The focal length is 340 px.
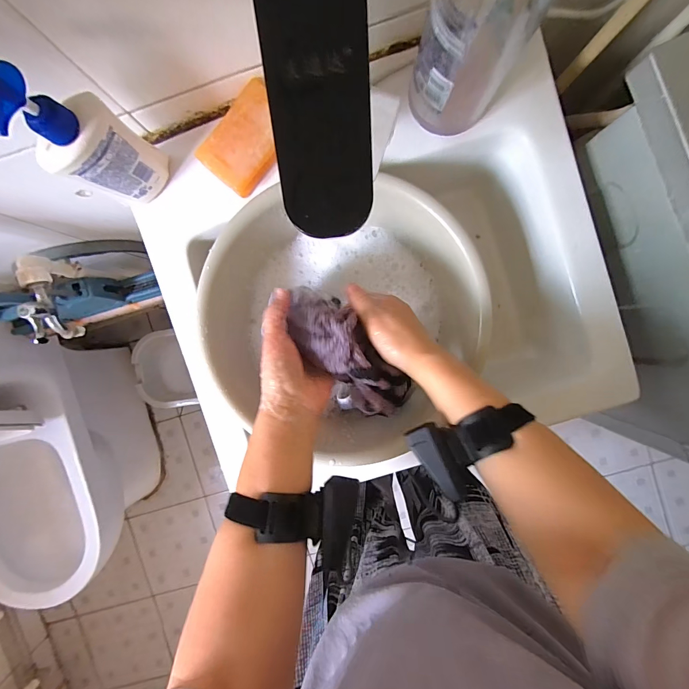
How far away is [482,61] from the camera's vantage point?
329mm

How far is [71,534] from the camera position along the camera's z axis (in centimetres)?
100.7

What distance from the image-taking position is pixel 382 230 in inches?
18.21

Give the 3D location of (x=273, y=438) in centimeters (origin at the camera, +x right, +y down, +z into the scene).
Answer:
(-6.2, 8.2, 29.9)

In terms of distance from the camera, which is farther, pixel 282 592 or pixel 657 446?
pixel 657 446

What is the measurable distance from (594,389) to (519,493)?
230mm

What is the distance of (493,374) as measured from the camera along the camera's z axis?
0.489m

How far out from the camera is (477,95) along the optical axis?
0.355 meters

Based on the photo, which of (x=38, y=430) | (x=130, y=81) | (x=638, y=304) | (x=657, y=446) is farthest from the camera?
(x=38, y=430)

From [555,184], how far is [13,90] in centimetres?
48.5

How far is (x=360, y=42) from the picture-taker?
0.180 meters

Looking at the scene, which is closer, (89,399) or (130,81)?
(130,81)

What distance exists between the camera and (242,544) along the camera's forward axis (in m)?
0.262

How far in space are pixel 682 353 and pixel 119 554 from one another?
66.06 inches

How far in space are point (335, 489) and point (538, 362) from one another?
323 millimetres

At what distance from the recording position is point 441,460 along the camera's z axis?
299 millimetres

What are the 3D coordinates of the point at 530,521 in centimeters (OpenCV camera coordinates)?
(13.5, 12.9, 25.0)

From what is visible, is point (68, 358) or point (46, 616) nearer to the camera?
point (68, 358)

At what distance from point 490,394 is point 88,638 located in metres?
1.814

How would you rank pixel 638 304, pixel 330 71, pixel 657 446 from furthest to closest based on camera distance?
pixel 657 446 → pixel 638 304 → pixel 330 71

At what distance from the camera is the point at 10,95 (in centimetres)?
23.7

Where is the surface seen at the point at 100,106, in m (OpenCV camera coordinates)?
(-0.209, -0.204, 0.295)

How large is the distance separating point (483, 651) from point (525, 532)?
8.7 centimetres
